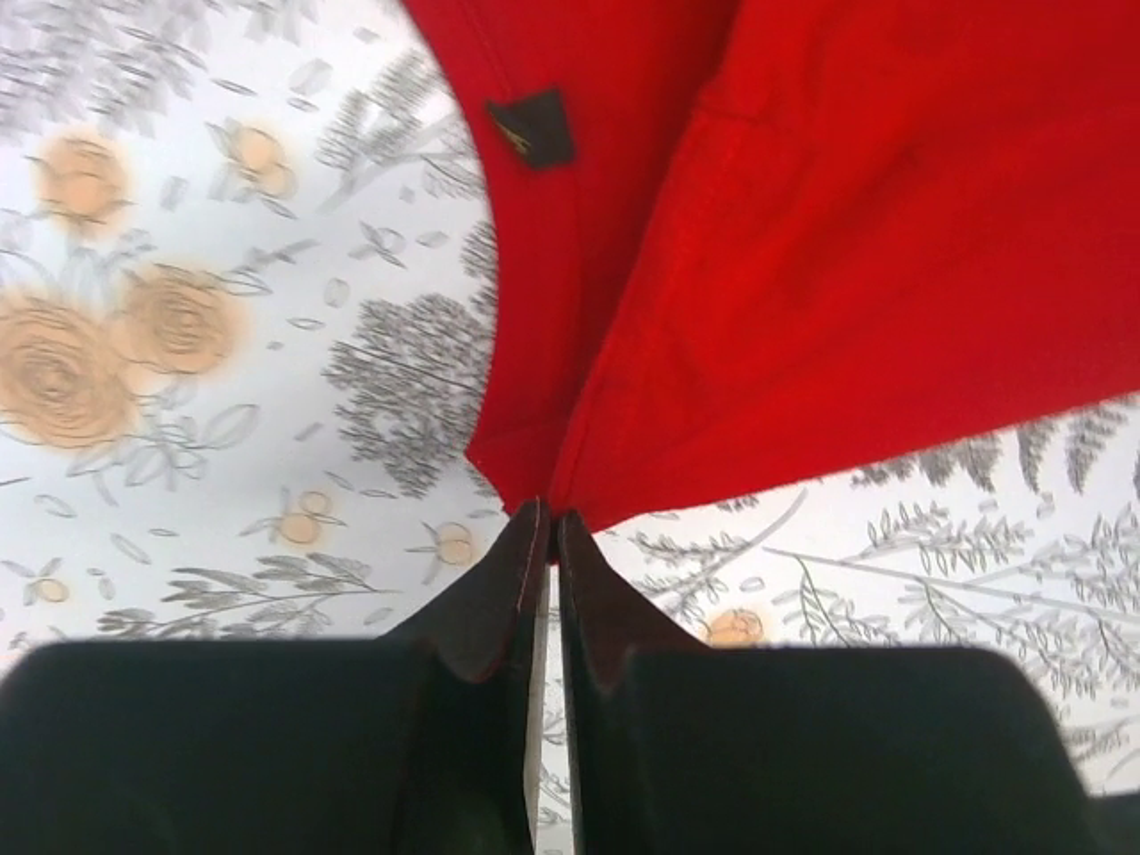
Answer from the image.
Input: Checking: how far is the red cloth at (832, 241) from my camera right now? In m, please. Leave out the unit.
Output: 0.172
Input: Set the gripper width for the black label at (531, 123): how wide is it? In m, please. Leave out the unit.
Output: 0.015
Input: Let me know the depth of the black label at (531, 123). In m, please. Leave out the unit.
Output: 0.162
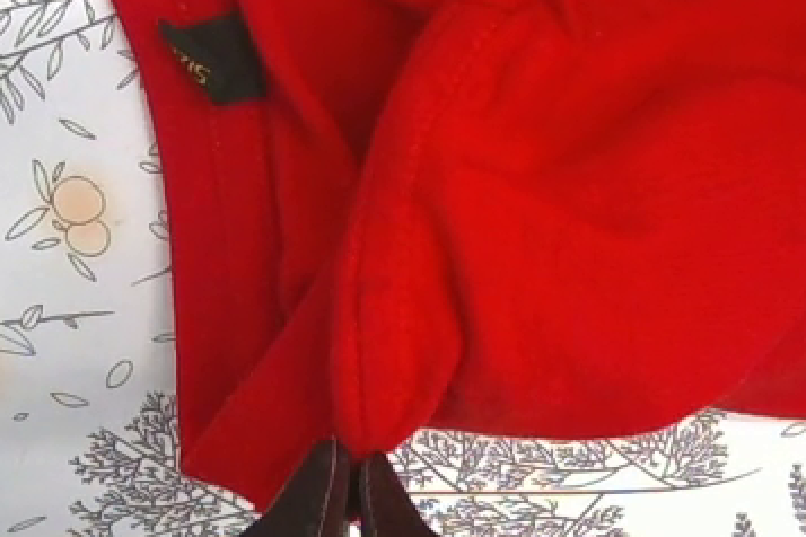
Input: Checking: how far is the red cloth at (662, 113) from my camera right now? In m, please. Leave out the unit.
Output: 0.162
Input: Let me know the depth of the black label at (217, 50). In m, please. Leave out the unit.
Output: 0.163
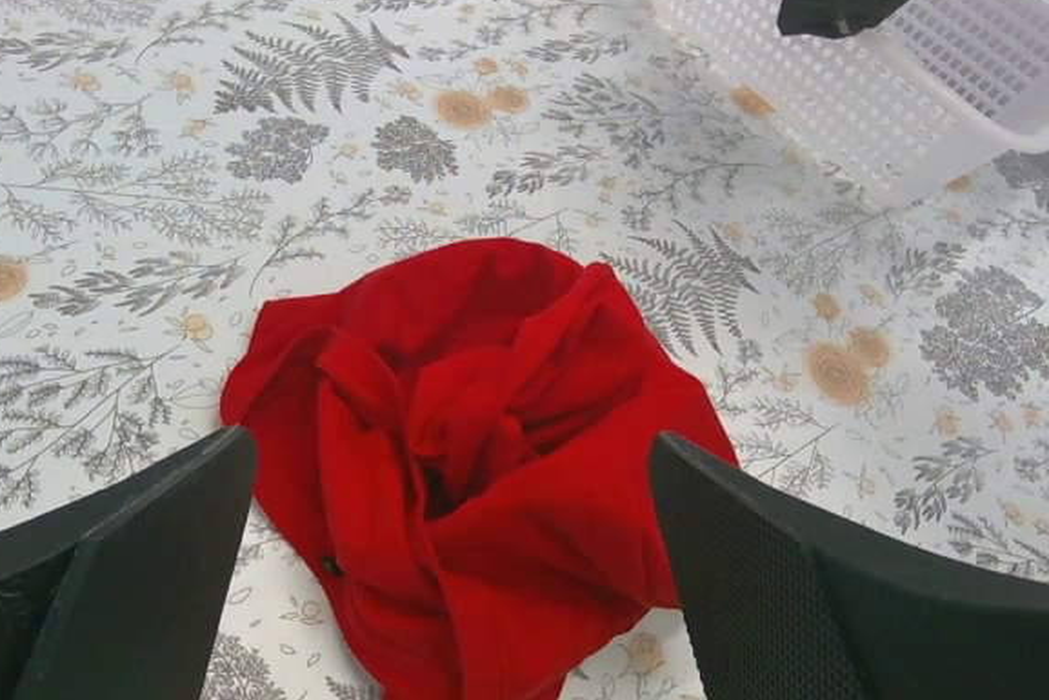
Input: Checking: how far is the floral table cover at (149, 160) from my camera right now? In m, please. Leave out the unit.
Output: 0.433
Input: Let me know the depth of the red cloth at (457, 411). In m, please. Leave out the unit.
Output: 0.275
